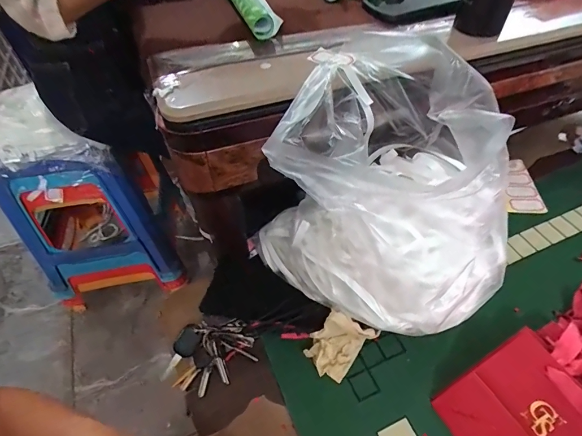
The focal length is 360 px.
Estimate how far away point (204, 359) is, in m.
0.458
